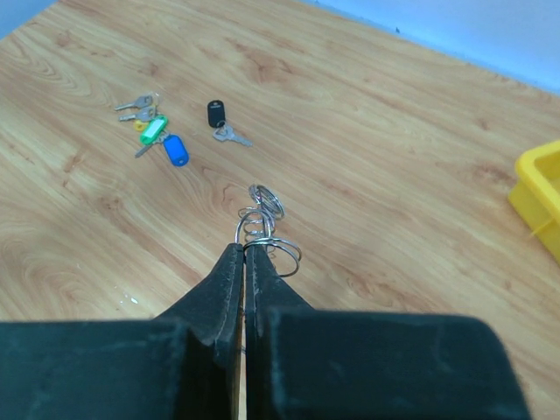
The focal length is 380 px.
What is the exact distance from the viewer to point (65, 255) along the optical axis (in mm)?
394

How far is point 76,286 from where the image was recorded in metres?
0.377

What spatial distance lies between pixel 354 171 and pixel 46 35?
55.1 cm

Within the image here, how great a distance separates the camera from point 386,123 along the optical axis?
46.8 centimetres

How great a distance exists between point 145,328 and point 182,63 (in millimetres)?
566

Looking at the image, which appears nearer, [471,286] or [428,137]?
[471,286]

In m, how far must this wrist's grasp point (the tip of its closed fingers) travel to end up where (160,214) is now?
0.291

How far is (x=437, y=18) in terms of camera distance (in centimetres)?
52.4

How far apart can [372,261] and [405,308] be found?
0.053 metres

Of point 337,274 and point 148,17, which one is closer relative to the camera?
point 337,274

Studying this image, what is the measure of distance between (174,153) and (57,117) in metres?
0.196

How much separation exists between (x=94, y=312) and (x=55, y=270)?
0.071 metres

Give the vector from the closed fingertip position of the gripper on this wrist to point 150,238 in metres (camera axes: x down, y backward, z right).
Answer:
(0.014, -0.254, -0.123)

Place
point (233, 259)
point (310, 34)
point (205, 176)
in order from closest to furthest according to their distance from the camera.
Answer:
point (233, 259) → point (205, 176) → point (310, 34)

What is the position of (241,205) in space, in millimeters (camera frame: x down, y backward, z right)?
(-5, -419, -44)

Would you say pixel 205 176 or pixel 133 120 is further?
pixel 133 120

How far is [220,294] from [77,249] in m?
0.372

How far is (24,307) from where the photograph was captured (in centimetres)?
36.7

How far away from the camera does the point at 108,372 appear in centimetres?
3.0

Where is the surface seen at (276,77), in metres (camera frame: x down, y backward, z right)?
(-0.181, -0.513, -0.005)

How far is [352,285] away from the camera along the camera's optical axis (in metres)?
0.373

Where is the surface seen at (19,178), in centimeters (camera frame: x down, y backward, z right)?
(-4.1, -44.6, -33.1)

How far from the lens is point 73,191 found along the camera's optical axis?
1.424ft

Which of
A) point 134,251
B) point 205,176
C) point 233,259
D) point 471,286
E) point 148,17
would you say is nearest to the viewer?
point 233,259

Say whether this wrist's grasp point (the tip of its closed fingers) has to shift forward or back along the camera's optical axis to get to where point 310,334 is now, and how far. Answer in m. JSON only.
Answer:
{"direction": "back", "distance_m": 0.115}

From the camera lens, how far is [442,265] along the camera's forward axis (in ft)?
1.250

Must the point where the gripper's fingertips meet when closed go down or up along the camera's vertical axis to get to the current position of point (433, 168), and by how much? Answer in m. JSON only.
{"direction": "up", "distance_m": 0.064}
